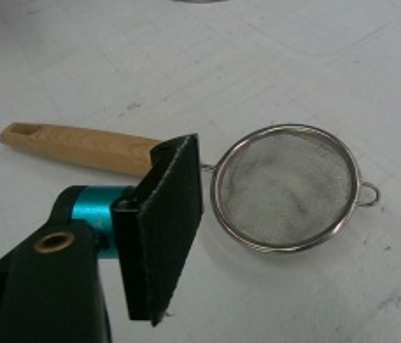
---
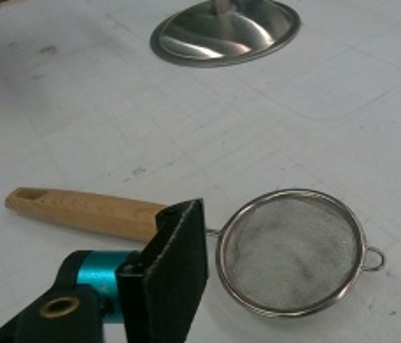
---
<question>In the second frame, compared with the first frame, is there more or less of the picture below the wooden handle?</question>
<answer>less</answer>
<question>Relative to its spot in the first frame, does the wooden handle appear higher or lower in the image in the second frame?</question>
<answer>lower</answer>
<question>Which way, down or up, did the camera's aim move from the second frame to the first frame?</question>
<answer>down</answer>
